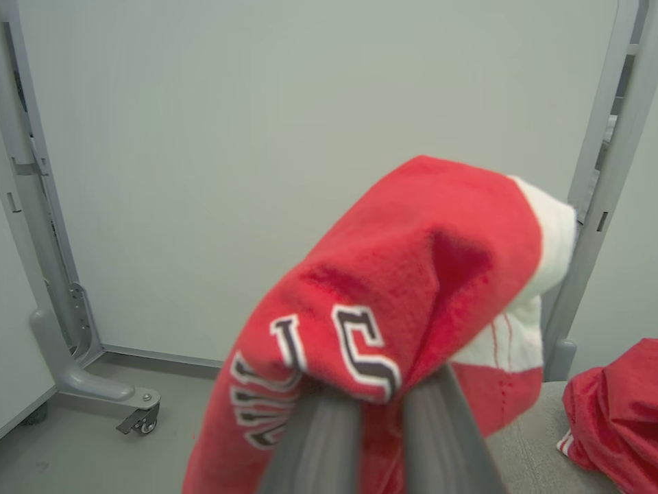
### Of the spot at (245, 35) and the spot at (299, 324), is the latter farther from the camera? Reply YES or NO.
NO

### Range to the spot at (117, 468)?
Its depth is about 64.8 cm.

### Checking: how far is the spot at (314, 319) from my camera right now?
Roughly 6.7 cm.

